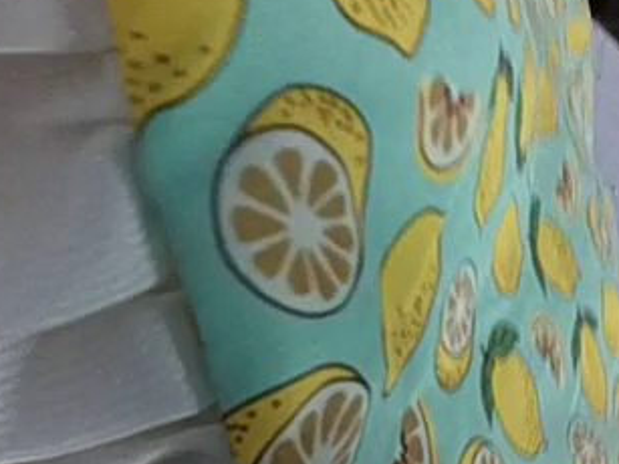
[INFO] distance camera to point column 251, row 186: 8cm
[INFO] d(point column 81, row 255, point column 251, row 186): 2cm
[INFO] depth of point column 113, row 301: 7cm
